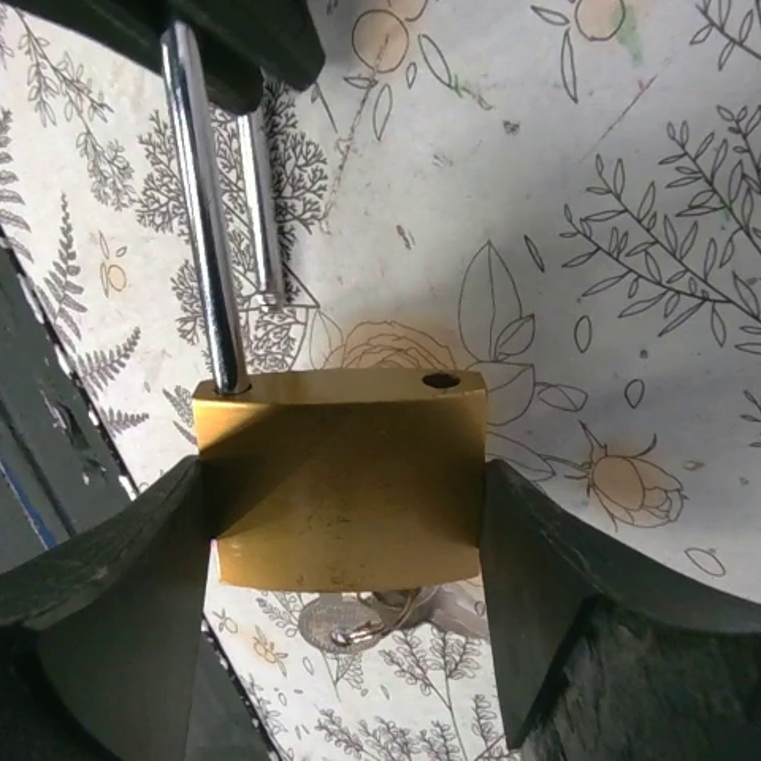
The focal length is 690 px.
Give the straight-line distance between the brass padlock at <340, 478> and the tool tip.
Something like 0.017 meters.
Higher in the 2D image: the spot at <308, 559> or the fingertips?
The fingertips are higher in the 2D image.
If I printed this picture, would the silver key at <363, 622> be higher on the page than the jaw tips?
No.
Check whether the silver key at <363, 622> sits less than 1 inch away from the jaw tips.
No
